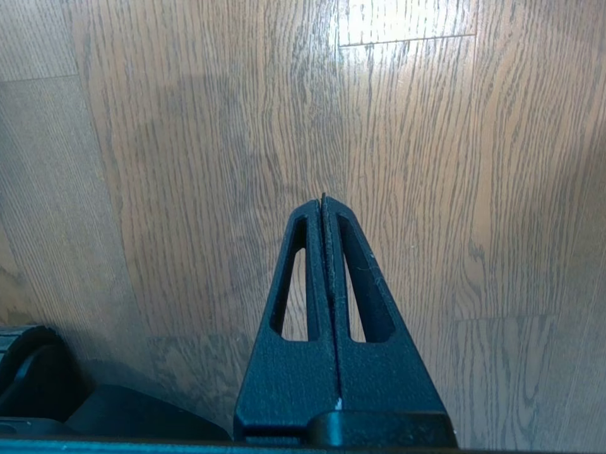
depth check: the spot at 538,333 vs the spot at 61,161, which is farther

The spot at 538,333, I'd say.

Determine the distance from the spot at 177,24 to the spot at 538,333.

About 525 mm, straight-line.

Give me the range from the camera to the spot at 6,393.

398 mm, roughly.

